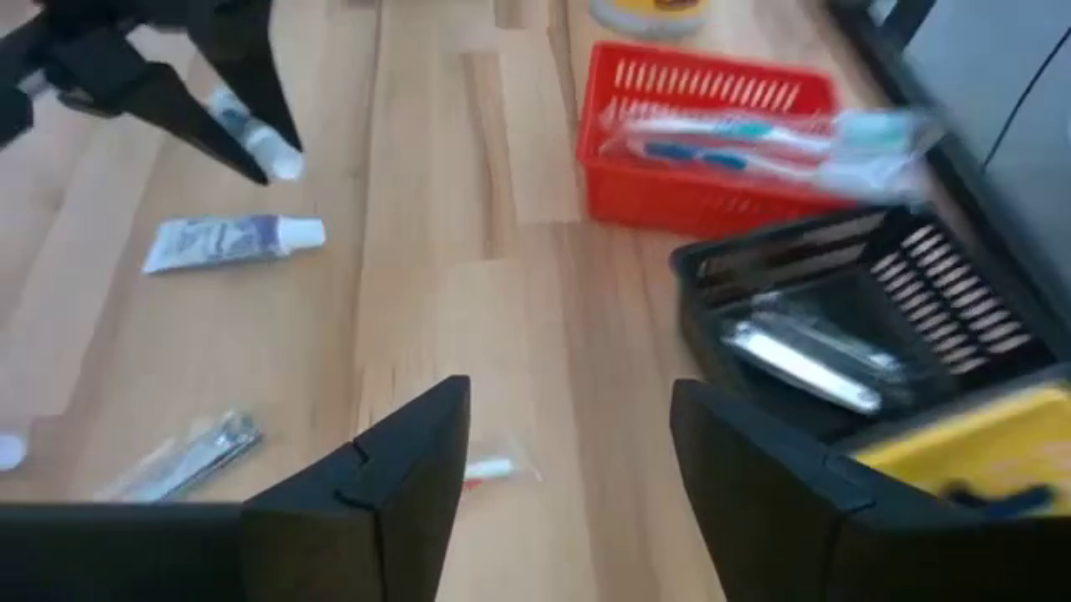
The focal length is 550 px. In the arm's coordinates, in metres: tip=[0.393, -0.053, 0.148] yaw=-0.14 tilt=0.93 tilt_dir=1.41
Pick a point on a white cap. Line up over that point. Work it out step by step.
White cap: at (303, 234)
Going straight down, the gripper lands at: (541, 537)
Offset right in the image ~ -0.136 m
Offset up in the image ~ 0.156 m
Image right, in the arm's axes = (cos(yaw), sin(yaw)) = (cos(-0.14), sin(-0.14)) = (0.990, -0.140)
Image up, in the arm's axes = (-sin(yaw), cos(yaw)) = (0.140, 0.990)
Move = offset right * image right + offset up * image up = -0.136 * (0.990, -0.140) + 0.156 * (0.140, 0.990) = (-0.113, 0.173) m
Target = tip + move = (0.393, -0.053) + (-0.113, 0.173) = (0.280, 0.120) m
Length of the move = sqrt((-0.113)**2 + 0.173**2) = 0.207 m
Lined up before moving (within 0.02 m)? 0.207 >= 0.02, so no
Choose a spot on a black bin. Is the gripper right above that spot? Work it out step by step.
Black bin: at (879, 266)
Going straight down, the gripper lands at: (541, 537)
Offset right in the image ~ 0.199 m
Offset up in the image ~ 0.149 m
Image right, in the arm's axes = (cos(yaw), sin(yaw)) = (cos(-0.14), sin(-0.14)) = (0.990, -0.140)
Image up, in the arm's axes = (-sin(yaw), cos(yaw)) = (0.140, 0.990)
Move = offset right * image right + offset up * image up = 0.199 * (0.990, -0.140) + 0.149 * (0.140, 0.990) = (0.218, 0.120) m
Target = tip + move = (0.393, -0.053) + (0.218, 0.120) = (0.611, 0.067) m
Length of the move = sqrt(0.218**2 + 0.120**2) = 0.249 m
Lined up (within 0.02 m)? 0.249 >= 0.02, so no
